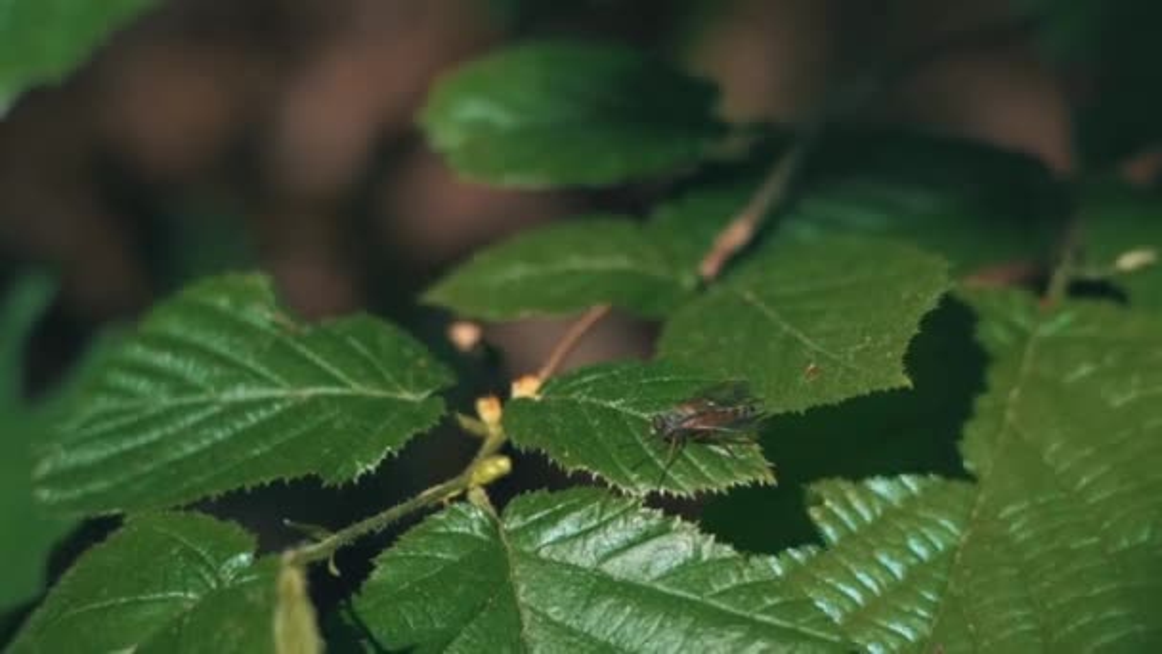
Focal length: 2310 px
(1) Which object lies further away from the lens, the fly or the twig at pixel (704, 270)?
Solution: The twig.
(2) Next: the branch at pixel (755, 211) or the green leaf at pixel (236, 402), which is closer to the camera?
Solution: The green leaf.
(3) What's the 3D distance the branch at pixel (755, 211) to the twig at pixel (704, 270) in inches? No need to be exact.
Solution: 1 inch.
